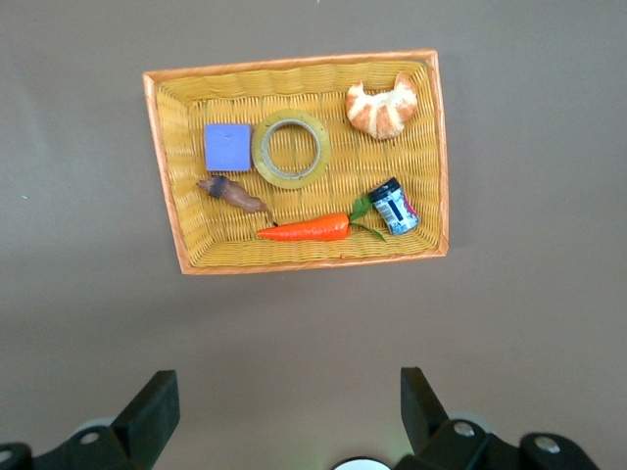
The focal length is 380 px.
Would someone who claims the tray at column 217, row 240 lies right of the image centre be mistaken?
yes
If a report wrongly lists one of the purple cube at column 227, row 141 or the tray at column 217, row 240 as the larger, which one does it list?
the purple cube
Suppose this photo were printed on window glass so it reads correctly from indoors. Seen from indoors, is the tape to the left or right of the croissant?
left
If this photo were turned upside down, would the tape show up to the right or left of the croissant?
right
At the same distance, could all of the tray at column 217, row 240 be captured in a frame sized to just contain the tape?
no
Would the right arm have the shorter reach to the tray at column 217, row 240, if arms stood at the photo's left and right edges?
no
